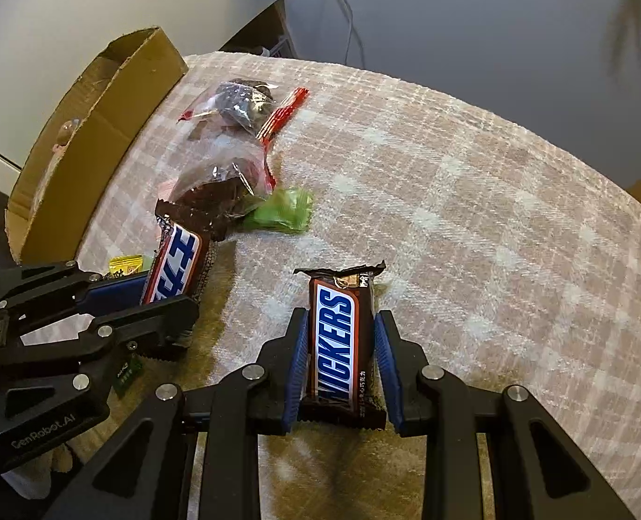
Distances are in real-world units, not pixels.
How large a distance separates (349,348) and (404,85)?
171 mm

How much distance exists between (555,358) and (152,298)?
0.675ft

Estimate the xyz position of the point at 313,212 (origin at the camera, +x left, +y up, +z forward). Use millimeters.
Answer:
(4, 26, 155)

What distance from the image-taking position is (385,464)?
0.115 m

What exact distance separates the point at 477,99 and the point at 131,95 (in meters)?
0.645

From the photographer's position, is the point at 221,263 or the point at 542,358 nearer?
the point at 542,358

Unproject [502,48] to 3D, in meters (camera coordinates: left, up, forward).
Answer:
(-0.334, 0.392, 0.345)

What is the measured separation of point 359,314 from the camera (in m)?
0.111

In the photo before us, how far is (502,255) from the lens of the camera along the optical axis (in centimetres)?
12.7

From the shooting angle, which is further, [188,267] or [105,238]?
[105,238]

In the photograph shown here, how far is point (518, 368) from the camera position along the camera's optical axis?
0.366 ft

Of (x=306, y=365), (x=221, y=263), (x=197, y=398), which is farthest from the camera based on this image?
(x=221, y=263)

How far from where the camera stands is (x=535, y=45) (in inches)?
11.48

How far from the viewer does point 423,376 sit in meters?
0.075

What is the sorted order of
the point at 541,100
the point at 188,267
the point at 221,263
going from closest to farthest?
the point at 188,267, the point at 221,263, the point at 541,100

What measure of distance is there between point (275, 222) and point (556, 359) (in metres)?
0.170

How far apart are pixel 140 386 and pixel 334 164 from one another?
0.193 metres

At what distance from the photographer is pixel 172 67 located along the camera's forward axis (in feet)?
0.686

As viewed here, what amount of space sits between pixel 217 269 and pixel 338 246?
72mm

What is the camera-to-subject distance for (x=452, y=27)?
1.207ft

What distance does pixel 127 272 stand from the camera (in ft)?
0.543

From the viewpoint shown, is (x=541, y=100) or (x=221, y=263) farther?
(x=541, y=100)

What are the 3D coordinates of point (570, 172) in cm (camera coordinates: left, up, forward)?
(-15.6, 5.3, 12.4)
